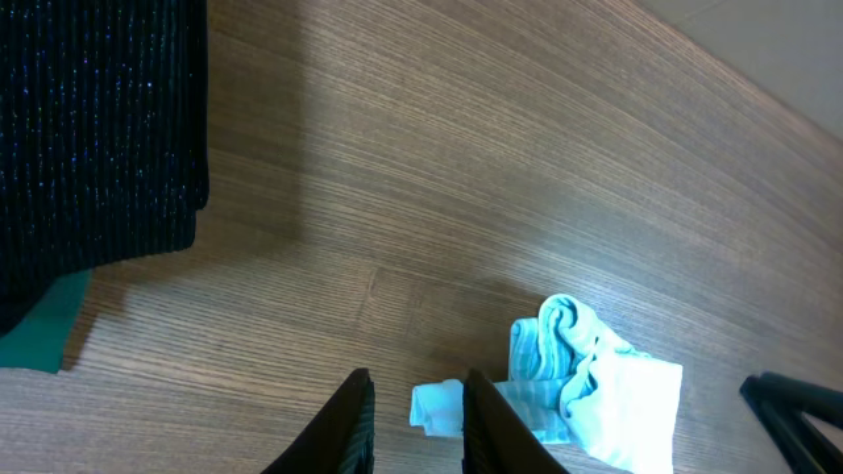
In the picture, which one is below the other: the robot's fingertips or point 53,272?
The robot's fingertips appear below point 53,272 in the picture.
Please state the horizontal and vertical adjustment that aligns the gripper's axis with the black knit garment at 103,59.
The sideways and vertical offset from the gripper's axis to the black knit garment at 103,59 is 9.1 cm left and 6.5 cm up.
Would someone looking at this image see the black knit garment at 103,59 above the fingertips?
Yes.
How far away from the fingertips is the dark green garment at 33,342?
Measured from the fingertips, the dark green garment at 33,342 is 22.2 cm away.
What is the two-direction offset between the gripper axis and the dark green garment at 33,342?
To line the gripper up with the dark green garment at 33,342 in its own frame, it should move 19.1 cm left and 6.6 cm down.
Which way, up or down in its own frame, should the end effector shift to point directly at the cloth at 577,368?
In the end effector's frame, pointing straight at the cloth at 577,368 requires the gripper to move down.
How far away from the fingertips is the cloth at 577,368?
Measured from the fingertips, the cloth at 577,368 is 24.6 cm away.
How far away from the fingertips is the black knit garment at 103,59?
Measured from the fingertips, the black knit garment at 103,59 is 12.7 cm away.
